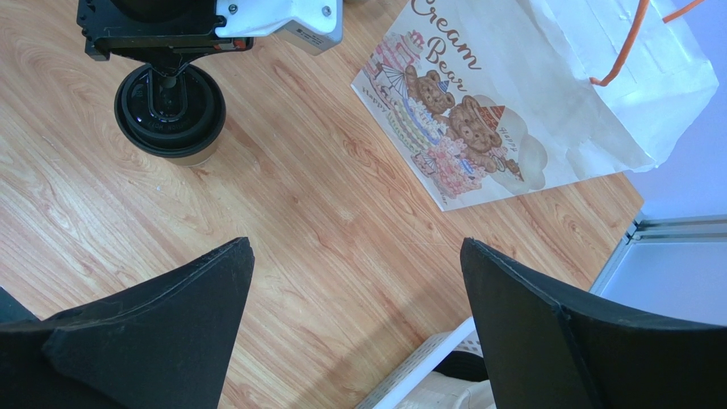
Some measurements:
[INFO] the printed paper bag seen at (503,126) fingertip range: 0.24 m
